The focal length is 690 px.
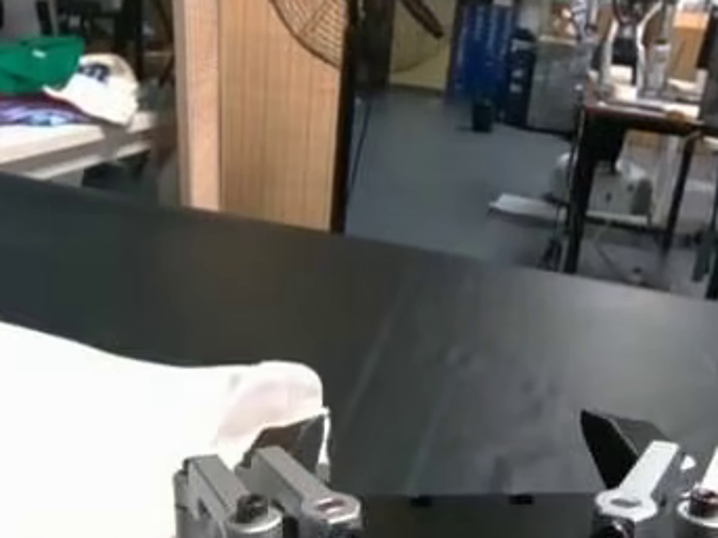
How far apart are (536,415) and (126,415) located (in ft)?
0.743

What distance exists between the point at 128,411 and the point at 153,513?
8.2 cm

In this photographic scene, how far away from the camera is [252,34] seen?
1.925 meters

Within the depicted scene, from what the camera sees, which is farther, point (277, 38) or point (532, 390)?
point (277, 38)

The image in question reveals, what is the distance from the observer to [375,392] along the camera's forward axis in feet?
1.358

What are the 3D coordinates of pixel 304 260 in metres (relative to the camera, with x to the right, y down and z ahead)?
(-0.045, -0.007, 0.595)

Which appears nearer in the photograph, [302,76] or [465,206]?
[302,76]

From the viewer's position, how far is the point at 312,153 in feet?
6.584

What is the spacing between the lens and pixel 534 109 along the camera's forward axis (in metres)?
6.027

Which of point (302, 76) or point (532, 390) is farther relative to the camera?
point (302, 76)

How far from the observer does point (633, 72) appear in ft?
12.237

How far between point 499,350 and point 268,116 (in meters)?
1.645

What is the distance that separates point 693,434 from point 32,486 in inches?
13.67

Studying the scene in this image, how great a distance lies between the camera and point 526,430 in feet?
1.263

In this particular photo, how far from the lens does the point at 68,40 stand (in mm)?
1151

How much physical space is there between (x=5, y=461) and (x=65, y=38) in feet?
3.234

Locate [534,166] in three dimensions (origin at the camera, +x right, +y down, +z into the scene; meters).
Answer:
(1.206, -0.702, 4.633)

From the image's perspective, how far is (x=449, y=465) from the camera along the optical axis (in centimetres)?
35.3

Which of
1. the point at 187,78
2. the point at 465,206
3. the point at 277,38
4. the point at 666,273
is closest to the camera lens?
the point at 187,78

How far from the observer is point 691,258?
3127 millimetres

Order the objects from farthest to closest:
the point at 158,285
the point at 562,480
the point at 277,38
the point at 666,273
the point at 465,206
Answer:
the point at 465,206 → the point at 666,273 → the point at 277,38 → the point at 158,285 → the point at 562,480

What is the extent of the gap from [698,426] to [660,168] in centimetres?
354.1

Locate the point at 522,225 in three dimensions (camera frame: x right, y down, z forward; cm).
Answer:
(82.0, -22.0, 339.8)
